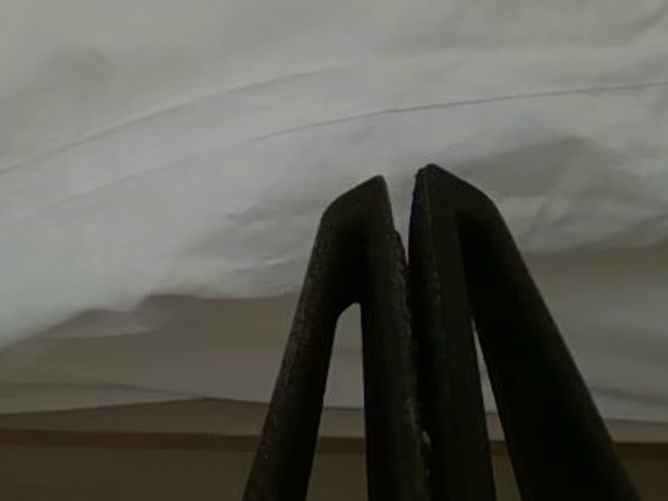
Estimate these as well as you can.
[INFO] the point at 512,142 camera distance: 0.285 m
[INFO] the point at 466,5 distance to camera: 0.285 m
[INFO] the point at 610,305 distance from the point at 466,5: 0.209 m
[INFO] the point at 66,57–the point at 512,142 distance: 0.122 m
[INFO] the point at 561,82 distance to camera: 0.292 m
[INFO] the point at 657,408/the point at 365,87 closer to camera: the point at 365,87
